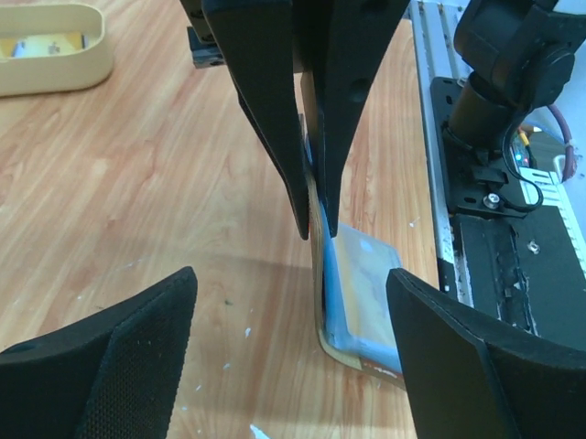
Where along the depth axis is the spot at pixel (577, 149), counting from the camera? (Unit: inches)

16.2

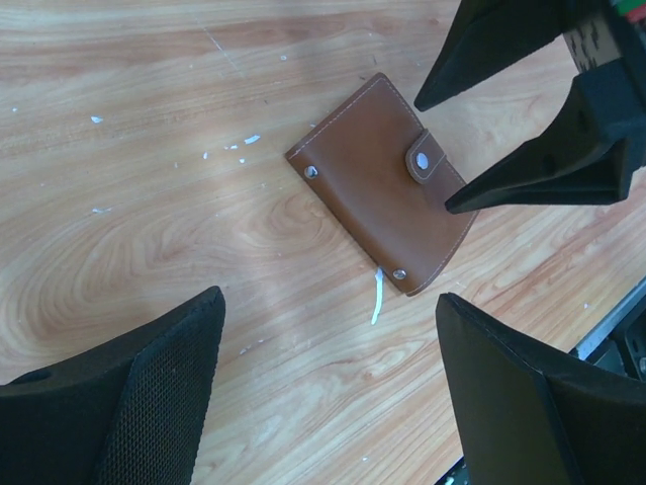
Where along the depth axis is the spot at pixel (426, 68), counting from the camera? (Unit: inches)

11.6

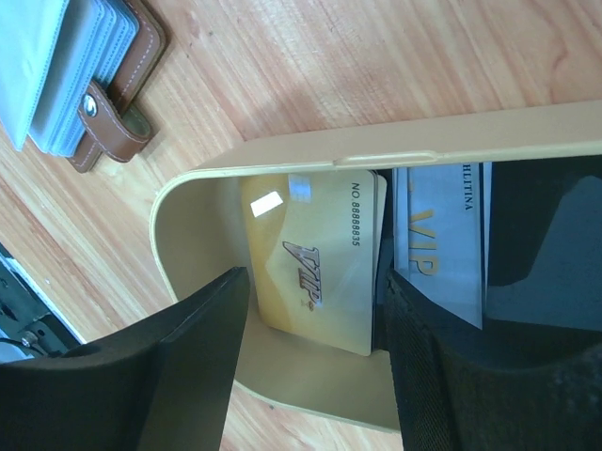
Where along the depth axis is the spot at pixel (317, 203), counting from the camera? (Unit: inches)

5.4

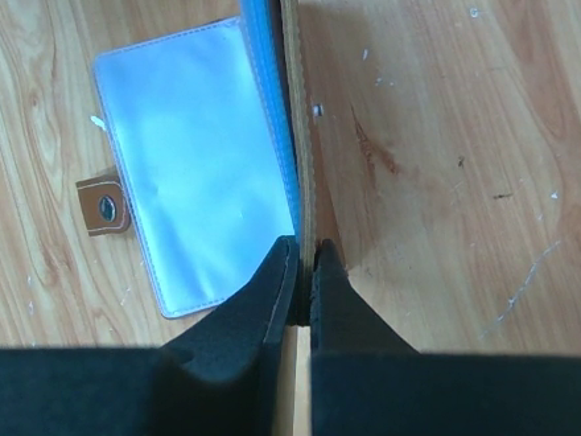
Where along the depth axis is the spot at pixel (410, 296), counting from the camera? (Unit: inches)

8.1

